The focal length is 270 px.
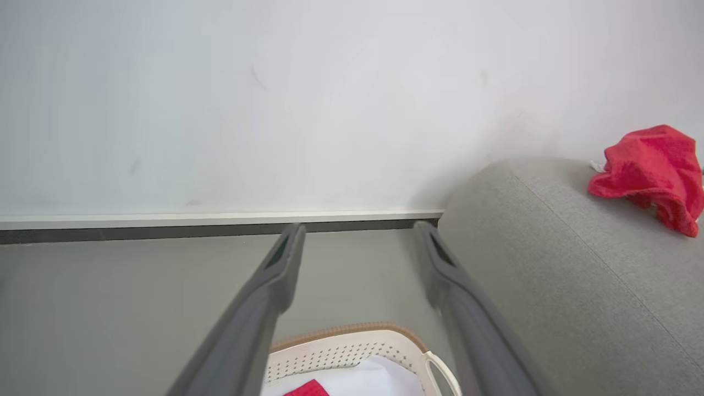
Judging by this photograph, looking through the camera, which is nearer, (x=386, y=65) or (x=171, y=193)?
(x=386, y=65)

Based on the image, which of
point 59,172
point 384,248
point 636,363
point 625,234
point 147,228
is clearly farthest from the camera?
point 384,248

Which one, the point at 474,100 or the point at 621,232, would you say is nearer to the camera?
the point at 621,232

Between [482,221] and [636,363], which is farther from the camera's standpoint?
[482,221]

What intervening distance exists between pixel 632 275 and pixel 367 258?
1.587 ft

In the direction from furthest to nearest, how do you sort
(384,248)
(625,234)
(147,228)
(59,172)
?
(384,248) → (147,228) → (59,172) → (625,234)

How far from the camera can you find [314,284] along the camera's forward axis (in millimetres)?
599

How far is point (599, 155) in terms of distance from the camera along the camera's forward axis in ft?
2.656

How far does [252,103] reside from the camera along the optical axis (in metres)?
0.456

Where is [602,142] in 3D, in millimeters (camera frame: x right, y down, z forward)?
(738, -198, 766)

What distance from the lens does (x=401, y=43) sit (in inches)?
17.77

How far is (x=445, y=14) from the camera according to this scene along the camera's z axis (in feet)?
1.428

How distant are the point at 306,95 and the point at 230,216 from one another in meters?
0.318

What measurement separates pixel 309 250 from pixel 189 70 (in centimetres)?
43.4

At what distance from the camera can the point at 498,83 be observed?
1.802 ft

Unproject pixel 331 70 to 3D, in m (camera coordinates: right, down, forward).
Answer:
(-0.035, -0.236, 0.452)

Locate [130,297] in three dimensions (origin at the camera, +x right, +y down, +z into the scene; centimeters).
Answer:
(-41.4, 16.4, 48.6)

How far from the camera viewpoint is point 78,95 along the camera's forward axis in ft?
1.245

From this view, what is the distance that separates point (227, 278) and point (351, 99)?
1.447 ft

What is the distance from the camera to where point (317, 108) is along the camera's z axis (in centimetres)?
49.1

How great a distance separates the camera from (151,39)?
1.181 feet

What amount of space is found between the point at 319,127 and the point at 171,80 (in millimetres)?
245

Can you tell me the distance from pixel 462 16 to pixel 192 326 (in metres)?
0.720
